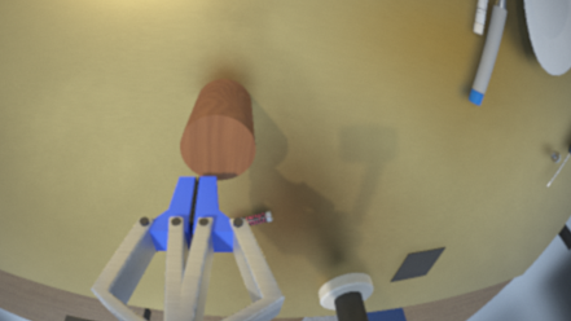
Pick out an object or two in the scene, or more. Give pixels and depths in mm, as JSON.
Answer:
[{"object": "tile", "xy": [417, 264], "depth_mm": 403}, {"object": "battery", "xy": [259, 218], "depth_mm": 282}, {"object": "marker", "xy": [490, 48], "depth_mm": 202}, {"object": "cylinder", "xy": [220, 131], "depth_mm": 151}]

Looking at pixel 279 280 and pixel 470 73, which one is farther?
pixel 279 280

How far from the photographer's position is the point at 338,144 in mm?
254

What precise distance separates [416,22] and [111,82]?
26.3 centimetres

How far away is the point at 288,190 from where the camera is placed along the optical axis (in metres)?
0.277

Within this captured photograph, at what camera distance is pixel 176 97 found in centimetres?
20.7

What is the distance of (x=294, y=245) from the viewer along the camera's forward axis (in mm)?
328

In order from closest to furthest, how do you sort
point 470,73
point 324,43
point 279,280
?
point 324,43
point 470,73
point 279,280

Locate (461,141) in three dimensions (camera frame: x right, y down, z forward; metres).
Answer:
(0.207, -0.023, 0.273)

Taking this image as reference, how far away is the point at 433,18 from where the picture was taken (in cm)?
19.5

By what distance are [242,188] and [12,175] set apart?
297 mm

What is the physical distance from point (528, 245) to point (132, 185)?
34.14 inches

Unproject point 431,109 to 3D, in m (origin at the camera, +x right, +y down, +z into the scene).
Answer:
(0.148, -0.051, 0.245)

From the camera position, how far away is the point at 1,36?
0.132 metres

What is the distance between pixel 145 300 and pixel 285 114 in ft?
1.319

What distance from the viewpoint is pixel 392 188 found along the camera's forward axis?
296 millimetres

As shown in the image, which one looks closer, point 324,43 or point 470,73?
point 324,43

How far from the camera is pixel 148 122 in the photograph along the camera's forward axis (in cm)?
21.4
